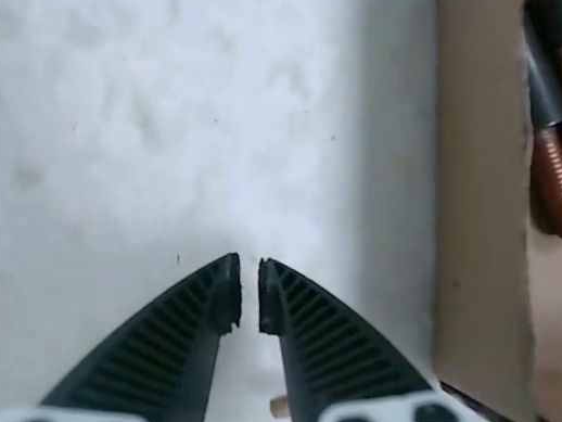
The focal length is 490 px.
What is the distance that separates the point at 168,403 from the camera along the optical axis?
8.7cm

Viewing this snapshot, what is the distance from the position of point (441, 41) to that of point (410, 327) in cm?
9.3

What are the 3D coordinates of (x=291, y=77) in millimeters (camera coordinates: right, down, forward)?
(3, -43, 156)

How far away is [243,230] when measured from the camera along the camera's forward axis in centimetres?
15.4

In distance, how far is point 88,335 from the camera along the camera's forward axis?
15.0 centimetres

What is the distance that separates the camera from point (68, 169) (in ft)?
0.500

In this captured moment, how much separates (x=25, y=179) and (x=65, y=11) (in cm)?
5.5

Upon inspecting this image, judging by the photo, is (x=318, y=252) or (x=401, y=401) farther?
(x=318, y=252)

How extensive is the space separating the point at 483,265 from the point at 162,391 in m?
0.090

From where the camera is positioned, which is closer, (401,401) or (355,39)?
(401,401)

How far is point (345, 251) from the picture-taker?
15.6 cm

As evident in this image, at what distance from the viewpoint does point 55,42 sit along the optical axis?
15.4 centimetres

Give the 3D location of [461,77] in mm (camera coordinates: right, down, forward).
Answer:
(55, -40, 148)

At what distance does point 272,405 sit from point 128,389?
0.239ft

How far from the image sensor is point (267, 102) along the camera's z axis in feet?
0.511

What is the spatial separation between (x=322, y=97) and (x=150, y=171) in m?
0.060

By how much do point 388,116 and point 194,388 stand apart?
0.337 ft

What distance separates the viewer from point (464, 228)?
144mm

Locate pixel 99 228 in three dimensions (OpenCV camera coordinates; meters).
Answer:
(-0.056, 0.005, 0.152)

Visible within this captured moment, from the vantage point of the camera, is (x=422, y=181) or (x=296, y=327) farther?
(x=422, y=181)

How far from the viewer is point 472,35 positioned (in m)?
0.143
